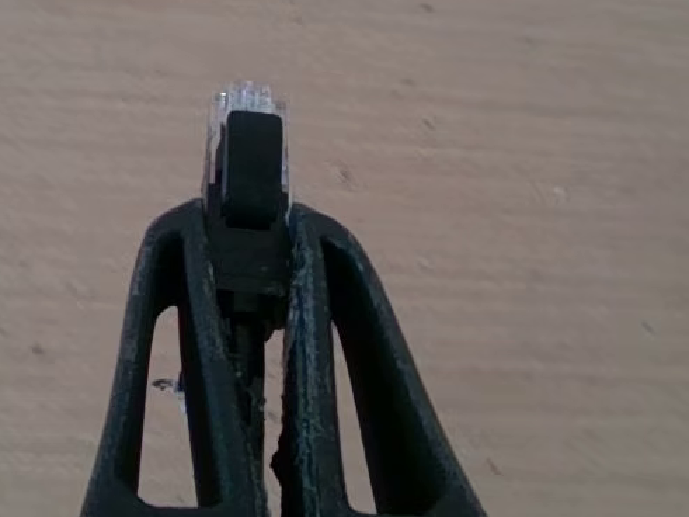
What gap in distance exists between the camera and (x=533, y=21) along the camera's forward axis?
0.914 ft

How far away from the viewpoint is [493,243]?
25.0 centimetres

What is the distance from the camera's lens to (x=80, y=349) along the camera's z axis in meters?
0.212

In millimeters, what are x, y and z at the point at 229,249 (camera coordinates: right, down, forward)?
(-15, -1, 117)

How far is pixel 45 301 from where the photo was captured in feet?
0.702

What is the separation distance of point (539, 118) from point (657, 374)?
0.074 metres

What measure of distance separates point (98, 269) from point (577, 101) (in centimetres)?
14.2

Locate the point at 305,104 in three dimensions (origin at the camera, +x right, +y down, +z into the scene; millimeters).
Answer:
(-12, -41, 250)

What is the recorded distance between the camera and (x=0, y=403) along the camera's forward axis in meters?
0.203

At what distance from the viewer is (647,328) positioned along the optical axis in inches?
9.92

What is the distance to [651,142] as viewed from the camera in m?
0.273

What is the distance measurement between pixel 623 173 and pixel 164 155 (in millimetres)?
125

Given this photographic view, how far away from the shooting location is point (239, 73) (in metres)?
0.249

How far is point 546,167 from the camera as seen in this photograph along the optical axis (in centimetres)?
26.2

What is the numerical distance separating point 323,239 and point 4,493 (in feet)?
0.401

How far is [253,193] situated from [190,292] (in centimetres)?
1.9

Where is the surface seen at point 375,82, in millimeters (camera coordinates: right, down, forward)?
(7, -48, 258)
